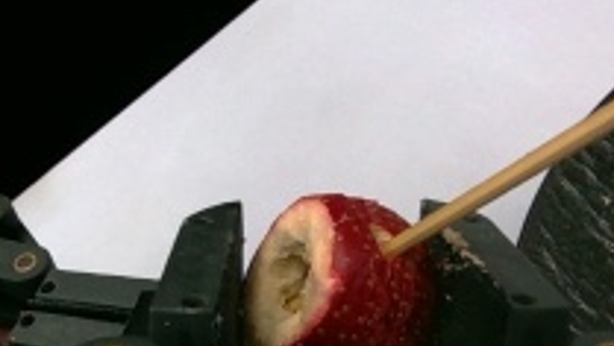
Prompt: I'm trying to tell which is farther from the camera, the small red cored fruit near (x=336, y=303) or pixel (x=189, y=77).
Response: pixel (x=189, y=77)

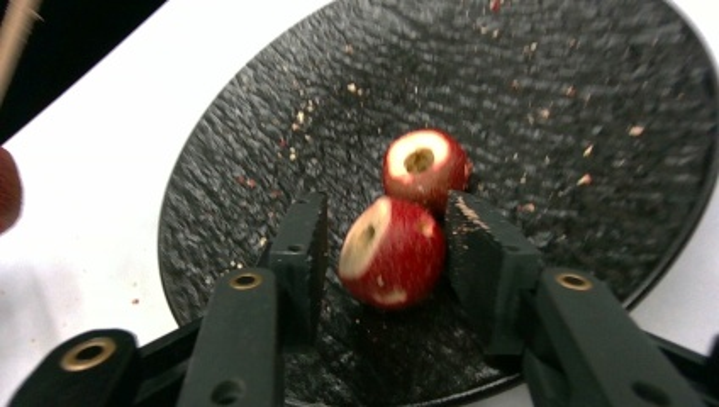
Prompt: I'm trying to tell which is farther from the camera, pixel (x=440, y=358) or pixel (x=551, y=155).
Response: pixel (x=551, y=155)

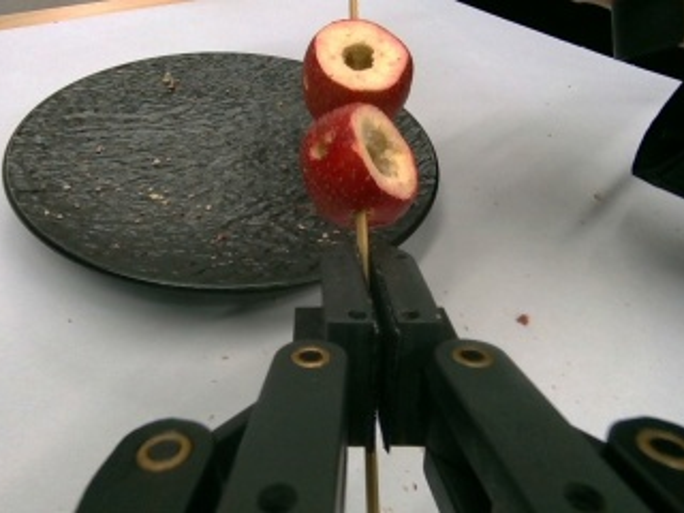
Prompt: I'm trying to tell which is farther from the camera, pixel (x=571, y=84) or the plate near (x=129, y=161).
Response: pixel (x=571, y=84)

